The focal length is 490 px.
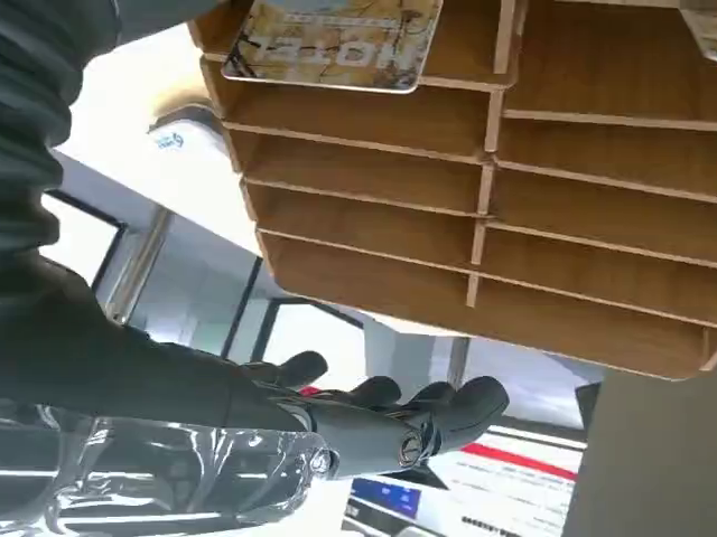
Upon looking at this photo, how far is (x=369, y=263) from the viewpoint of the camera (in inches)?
9.18

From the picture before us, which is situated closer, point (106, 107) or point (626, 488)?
point (626, 488)

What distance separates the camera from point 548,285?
186 mm

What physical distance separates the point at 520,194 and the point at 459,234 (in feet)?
0.11

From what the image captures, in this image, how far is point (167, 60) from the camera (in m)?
0.33

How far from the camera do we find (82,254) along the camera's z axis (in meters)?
3.50

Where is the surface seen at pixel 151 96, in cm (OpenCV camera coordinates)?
(-15.7, -13.1, 37.8)

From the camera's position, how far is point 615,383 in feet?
1.10

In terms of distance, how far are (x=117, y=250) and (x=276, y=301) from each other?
4.149 ft

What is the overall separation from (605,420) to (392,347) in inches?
51.41

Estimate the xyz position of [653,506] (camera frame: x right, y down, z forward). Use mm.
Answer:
(176, 142, 276)

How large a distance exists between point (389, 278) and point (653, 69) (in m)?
0.13

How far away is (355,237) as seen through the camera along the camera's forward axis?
211 millimetres

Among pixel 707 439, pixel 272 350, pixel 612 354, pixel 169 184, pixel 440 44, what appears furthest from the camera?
pixel 272 350

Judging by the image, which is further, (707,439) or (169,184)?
(169,184)

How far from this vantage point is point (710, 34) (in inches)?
3.72

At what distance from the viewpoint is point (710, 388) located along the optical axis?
0.30 meters

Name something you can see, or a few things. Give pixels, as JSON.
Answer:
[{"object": "card", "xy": [332, 44]}]
